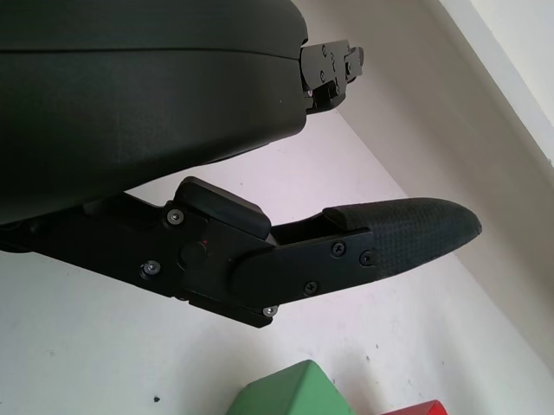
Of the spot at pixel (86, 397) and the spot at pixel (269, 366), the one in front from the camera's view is the spot at pixel (86, 397).
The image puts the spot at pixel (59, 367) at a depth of 4.6 inches.
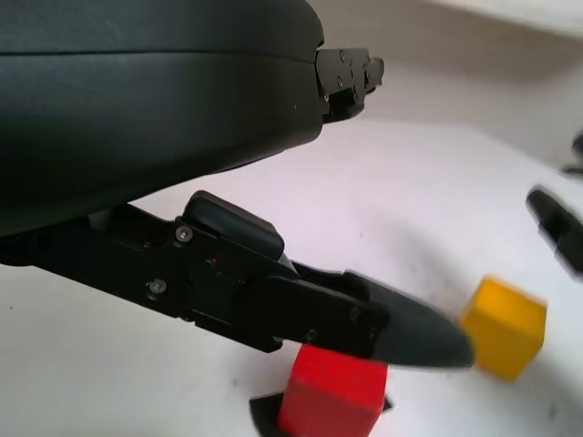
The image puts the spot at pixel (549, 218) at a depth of 7.7 inches.
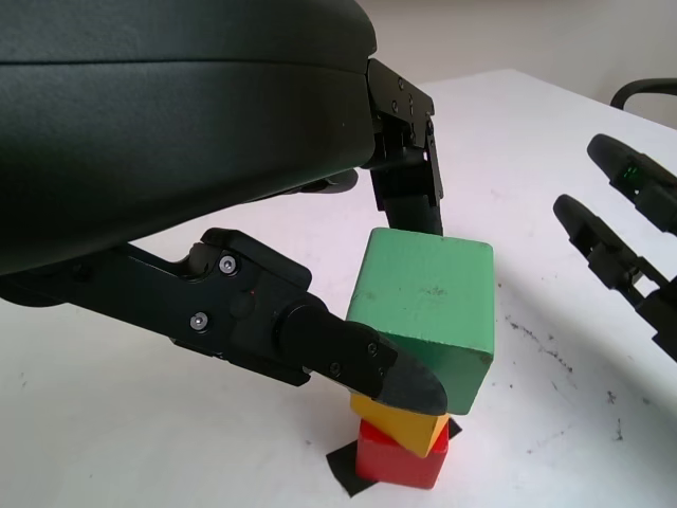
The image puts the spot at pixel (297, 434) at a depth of 9.7 inches.
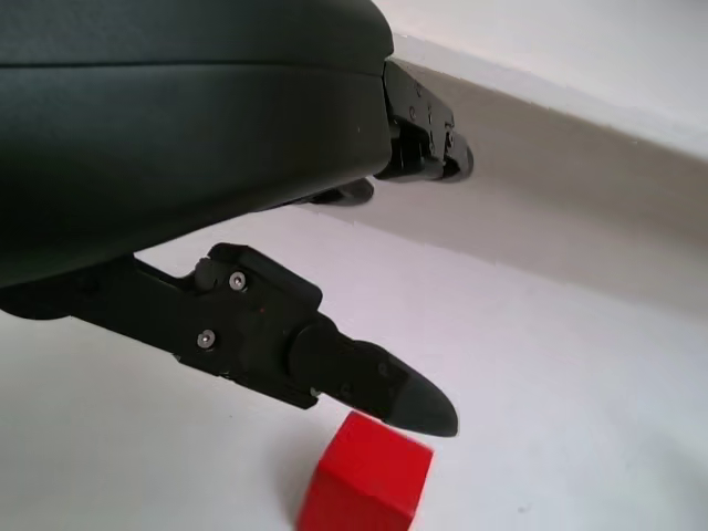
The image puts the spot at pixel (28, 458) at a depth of 7.4 inches.
